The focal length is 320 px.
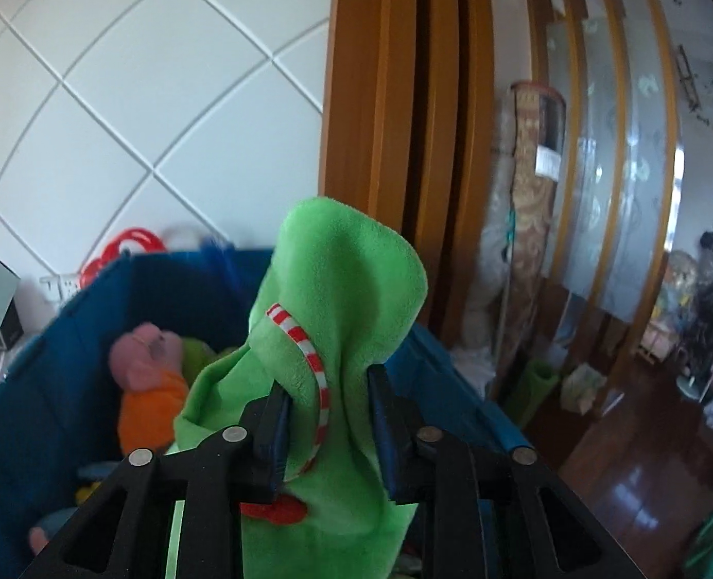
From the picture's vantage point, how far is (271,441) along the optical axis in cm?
7.6

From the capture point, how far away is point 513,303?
3.204ft

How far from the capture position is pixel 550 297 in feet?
3.48

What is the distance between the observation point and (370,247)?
0.13 metres

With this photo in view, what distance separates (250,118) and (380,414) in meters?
0.78

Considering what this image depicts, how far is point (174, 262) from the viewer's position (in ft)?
1.51

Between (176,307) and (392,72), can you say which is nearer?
(176,307)

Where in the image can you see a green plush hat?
(337, 330)

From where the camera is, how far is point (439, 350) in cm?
26.3

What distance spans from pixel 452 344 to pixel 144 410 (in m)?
0.91

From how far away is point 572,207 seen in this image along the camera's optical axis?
0.93 metres

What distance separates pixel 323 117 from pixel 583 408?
1231 mm

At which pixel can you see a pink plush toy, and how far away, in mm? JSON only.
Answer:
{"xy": [147, 351], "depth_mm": 305}

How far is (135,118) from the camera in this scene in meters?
0.54

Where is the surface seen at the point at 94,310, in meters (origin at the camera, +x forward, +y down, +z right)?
(0.293, 0.026, -0.320)

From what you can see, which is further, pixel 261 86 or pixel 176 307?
pixel 261 86

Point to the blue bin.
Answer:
(45, 376)

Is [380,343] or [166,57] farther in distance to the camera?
[166,57]

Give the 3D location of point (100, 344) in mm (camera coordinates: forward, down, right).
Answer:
(291, 69, -312)

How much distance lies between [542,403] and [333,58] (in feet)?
4.35
